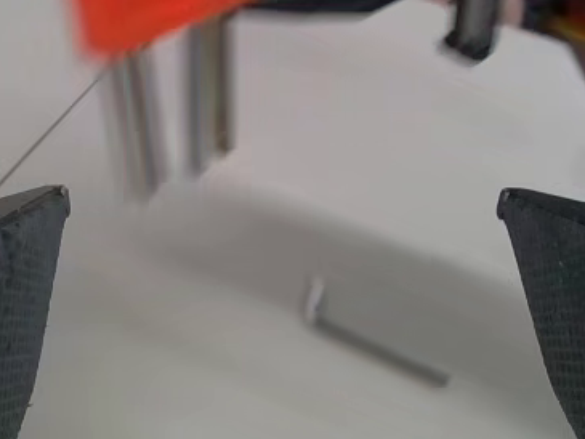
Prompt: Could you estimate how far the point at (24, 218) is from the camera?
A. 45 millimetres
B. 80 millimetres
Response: B

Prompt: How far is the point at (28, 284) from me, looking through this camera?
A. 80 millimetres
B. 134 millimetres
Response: A

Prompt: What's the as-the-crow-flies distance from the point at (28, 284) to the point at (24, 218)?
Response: 9 millimetres

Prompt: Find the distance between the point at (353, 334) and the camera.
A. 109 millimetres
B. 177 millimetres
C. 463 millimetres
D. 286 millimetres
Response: D

